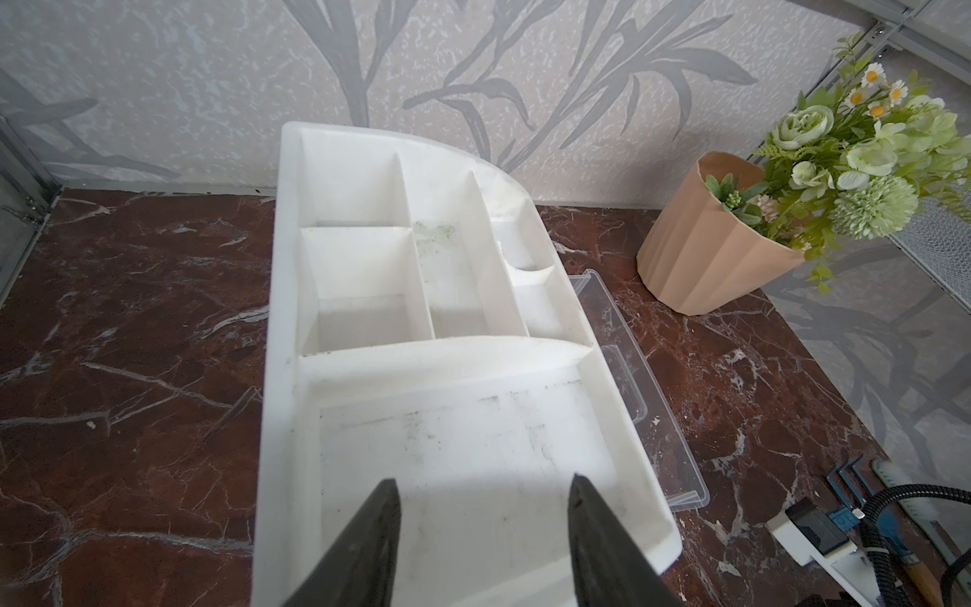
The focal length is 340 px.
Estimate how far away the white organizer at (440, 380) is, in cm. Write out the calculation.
True size ≈ 17.7 cm
Opposite edges: (266, 364), (615, 385)
Apparent size = sqrt((615 - 266)^2 + (385 - 364)^2) = 350 px
Distance = focal length * true size / apparent size = 340 * 17.7 / 350 = 17.2 cm
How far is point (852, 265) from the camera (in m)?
0.627
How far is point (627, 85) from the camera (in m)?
0.552
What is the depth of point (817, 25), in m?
0.552
